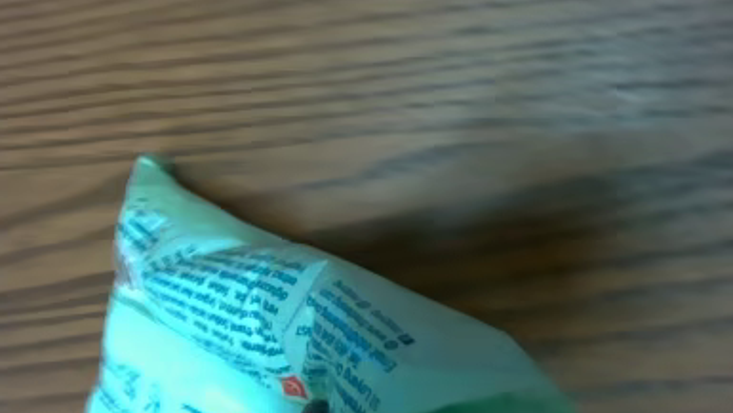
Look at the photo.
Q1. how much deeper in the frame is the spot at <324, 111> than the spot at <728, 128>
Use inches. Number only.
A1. 0.9

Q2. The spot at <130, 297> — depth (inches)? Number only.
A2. 5.2

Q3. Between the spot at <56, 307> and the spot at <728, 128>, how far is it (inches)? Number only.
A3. 6.8

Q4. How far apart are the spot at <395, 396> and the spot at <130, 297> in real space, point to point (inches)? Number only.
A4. 3.1

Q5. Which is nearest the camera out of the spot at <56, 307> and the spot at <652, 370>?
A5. spot at <652, 370>

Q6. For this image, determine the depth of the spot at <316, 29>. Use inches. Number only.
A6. 5.9

